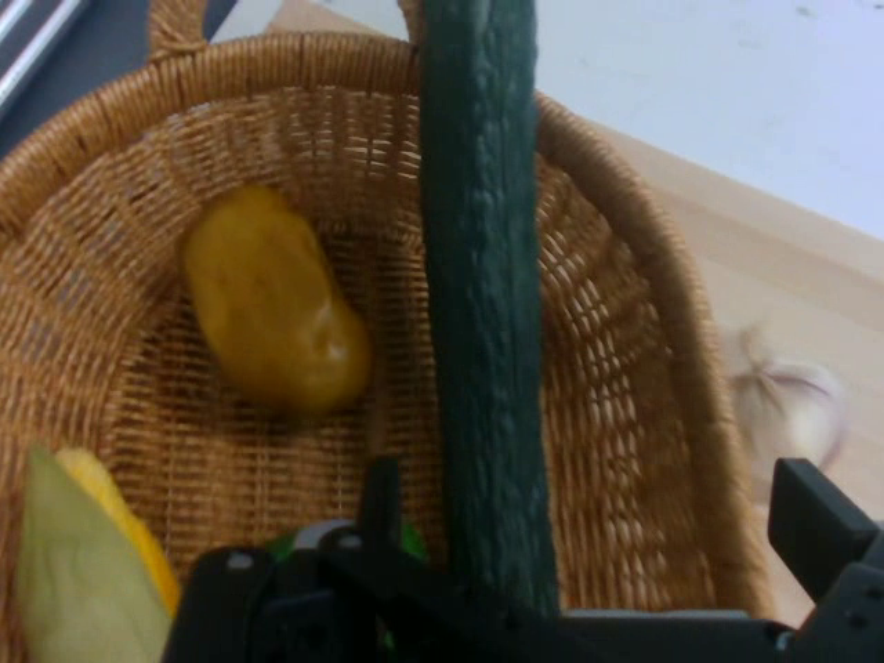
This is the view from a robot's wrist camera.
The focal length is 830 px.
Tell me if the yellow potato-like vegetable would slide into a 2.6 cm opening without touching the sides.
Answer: nope
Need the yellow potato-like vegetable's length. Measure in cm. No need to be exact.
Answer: Probably 9 cm.
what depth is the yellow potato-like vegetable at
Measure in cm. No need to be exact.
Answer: I'd estimate 28 cm.
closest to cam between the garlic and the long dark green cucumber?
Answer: The long dark green cucumber is closest.
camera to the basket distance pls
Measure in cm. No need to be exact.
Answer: About 29 cm from the camera.
